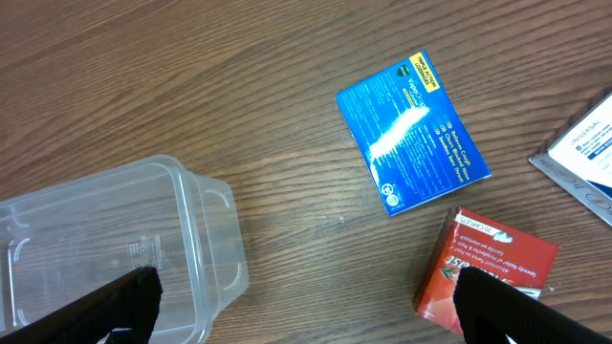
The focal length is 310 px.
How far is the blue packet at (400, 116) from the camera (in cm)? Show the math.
True size: about 11.1 cm
Edge pixels: (379, 72), (440, 195)
Apparent size = sqrt((440 - 379)^2 + (195 - 72)^2) = 137 px
Depth = focal length * true size / apparent size = 310 * 11.1 / 137 = 25.1 cm
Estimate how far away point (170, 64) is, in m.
0.343
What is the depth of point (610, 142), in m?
0.209
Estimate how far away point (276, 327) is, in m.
0.285
